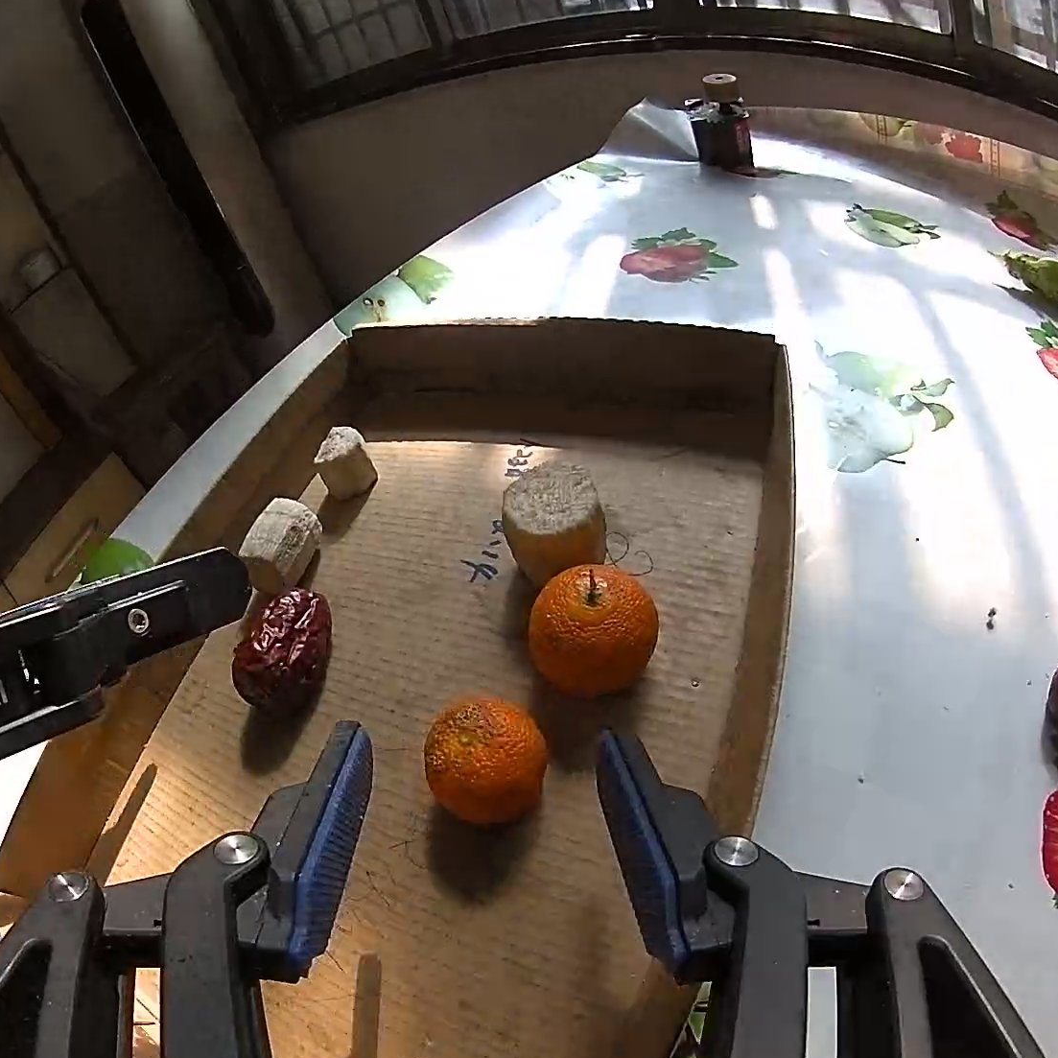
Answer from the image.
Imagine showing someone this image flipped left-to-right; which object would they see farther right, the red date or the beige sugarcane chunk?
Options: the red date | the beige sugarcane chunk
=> the red date
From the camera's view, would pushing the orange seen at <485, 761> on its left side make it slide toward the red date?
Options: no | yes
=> no
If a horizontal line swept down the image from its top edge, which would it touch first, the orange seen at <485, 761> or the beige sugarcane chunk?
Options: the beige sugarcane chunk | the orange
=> the beige sugarcane chunk
